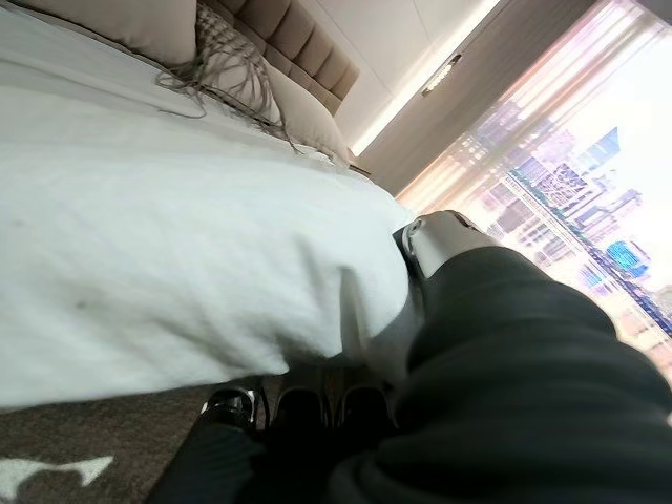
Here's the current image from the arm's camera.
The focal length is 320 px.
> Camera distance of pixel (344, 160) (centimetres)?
185.3 cm
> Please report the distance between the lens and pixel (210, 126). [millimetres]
969 mm
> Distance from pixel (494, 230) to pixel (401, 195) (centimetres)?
91.5 cm
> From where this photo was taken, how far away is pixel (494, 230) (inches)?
106.8 in
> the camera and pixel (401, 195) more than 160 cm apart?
Yep
